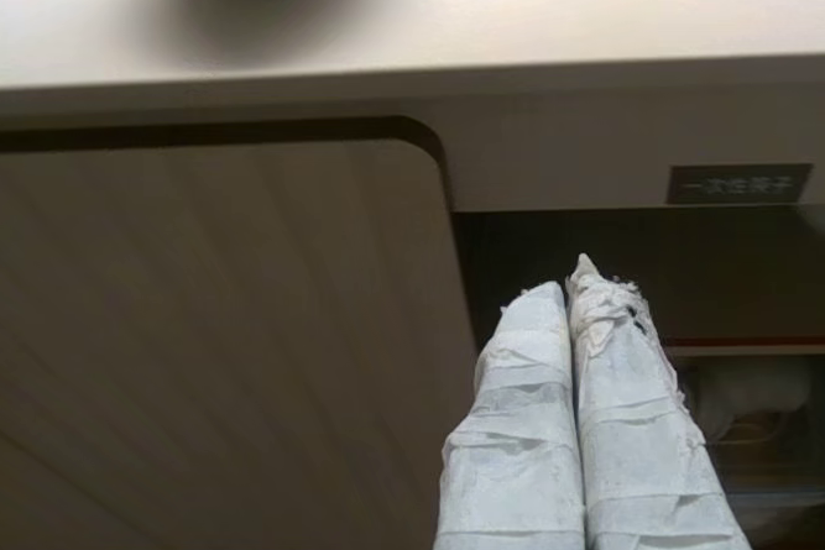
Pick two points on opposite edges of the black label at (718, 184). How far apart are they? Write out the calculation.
Physical span ≈ 6.7 cm
Edges: (669, 185), (806, 183)
Apparent span = √((806 - 669)² + (185 - 183)²) = 137 px
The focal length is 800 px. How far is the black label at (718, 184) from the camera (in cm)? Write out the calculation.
Depth = focal length × physical span / apparent span = 800 × 6.7 / 137 = 39.1 cm
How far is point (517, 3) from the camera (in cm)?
33.0
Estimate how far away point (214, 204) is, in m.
0.386
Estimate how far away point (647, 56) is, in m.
0.308
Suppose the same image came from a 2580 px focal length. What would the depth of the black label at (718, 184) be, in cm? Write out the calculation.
Depth = focal length × physical span / apparent span = 2580 × 6.7 / 137 = 126.2 cm
